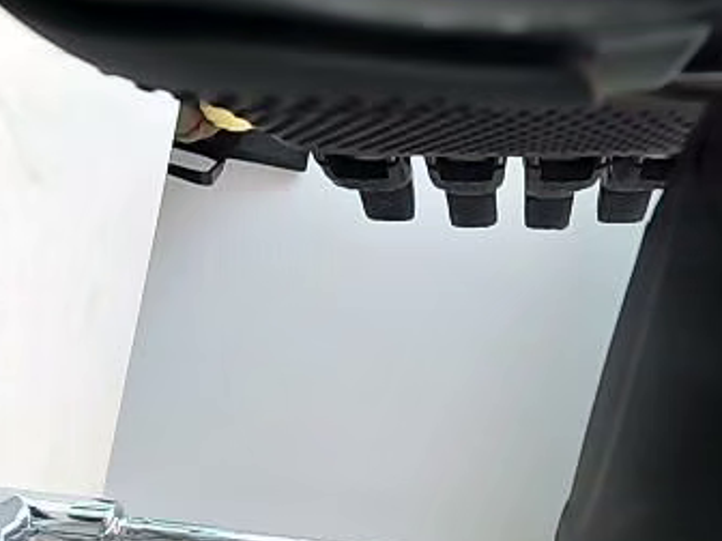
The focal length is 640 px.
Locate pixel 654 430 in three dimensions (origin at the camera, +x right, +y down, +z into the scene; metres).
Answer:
(0.025, 0.014, 0.051)

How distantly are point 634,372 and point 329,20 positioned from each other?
0.038m

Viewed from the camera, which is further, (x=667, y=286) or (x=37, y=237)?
(x=37, y=237)

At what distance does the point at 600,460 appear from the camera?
0.189 ft

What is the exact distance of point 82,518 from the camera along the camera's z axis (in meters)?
0.436

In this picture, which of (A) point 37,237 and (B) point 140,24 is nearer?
(B) point 140,24

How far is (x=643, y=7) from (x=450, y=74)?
0.016m

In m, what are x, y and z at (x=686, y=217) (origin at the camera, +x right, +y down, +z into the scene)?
(0.027, -0.005, 0.050)

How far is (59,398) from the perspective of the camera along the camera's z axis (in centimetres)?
78.8

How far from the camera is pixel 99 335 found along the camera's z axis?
2.960 feet

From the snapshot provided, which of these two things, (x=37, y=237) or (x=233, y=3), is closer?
(x=233, y=3)

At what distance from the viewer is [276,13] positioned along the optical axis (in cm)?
5.2

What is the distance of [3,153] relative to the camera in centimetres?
53.7

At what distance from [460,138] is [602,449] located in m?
0.040

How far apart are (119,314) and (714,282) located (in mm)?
1008

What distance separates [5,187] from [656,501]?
0.580m

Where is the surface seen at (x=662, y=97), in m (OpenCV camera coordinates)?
(0.026, -0.015, 0.053)

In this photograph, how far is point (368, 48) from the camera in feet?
0.176

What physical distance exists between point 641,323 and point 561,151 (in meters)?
0.030

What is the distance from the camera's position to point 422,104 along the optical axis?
6.3 centimetres

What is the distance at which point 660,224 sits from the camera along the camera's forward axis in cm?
5.4
